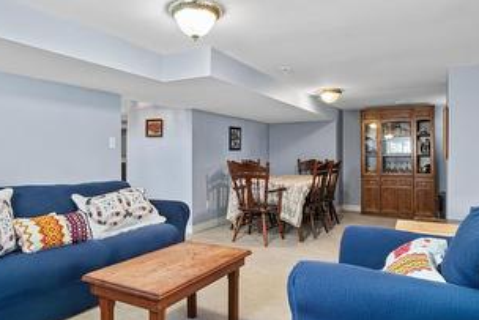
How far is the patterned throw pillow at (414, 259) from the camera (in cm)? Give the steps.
Edges: (385, 259), (443, 259)
True span ≈ 25.4 cm
Apparent span = 443 − 385 = 58 px
Focal length ≈ 380 px
Depth = focal length × true span / apparent span = 380 × 25.4 / 58 = 166.4 cm
